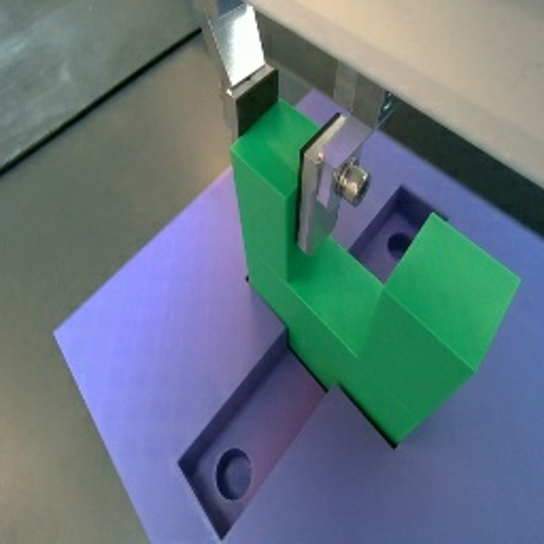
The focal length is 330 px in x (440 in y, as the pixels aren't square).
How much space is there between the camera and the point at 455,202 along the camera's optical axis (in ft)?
0.681

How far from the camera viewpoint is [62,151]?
355mm

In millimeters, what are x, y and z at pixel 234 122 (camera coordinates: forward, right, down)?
(134, -13, -46)

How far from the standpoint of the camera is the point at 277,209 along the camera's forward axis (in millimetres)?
129

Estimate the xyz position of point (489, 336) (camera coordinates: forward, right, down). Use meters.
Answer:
(0.097, 0.066, 0.014)

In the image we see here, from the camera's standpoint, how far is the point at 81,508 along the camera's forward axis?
20.2 centimetres

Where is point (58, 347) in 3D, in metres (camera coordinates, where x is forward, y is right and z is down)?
(0.253, -0.160, 0.044)

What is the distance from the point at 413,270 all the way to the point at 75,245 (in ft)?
0.949

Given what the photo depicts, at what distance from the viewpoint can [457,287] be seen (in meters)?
0.104

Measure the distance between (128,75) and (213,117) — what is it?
0.128 meters

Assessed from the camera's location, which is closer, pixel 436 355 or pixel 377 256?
pixel 436 355

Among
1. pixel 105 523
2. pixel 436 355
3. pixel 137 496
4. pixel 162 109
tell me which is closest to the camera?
pixel 436 355

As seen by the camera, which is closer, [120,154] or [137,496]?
[137,496]

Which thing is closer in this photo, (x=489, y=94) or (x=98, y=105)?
(x=489, y=94)

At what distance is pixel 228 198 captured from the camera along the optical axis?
0.745 feet

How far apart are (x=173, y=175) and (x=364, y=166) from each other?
0.605 feet

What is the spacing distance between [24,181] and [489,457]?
42.2 cm

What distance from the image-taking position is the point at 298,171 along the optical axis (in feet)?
0.403

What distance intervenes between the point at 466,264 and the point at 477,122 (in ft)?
0.175

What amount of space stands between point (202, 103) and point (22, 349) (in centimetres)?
24.8

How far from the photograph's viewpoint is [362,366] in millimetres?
142

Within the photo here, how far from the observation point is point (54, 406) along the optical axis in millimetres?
233

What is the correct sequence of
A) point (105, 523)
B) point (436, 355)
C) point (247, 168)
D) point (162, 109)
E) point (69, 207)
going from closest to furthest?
1. point (436, 355)
2. point (247, 168)
3. point (105, 523)
4. point (69, 207)
5. point (162, 109)
